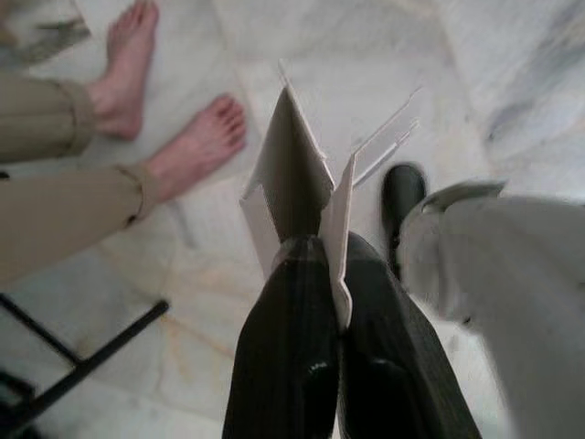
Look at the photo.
Range to the point at (x=69, y=91)? Use centimeters. Round it.
about 53 centimeters
The point at (x=480, y=172) — depth? Use centimeters. Round it.
about 58 centimeters
Give me the range from the camera to the point at (x=132, y=63). Use centimeters. Round it.
about 62 centimeters
Is the point at (x=6, y=267) farther from the camera than the point at (x=380, y=220), or is it the other way around?
the point at (x=380, y=220)
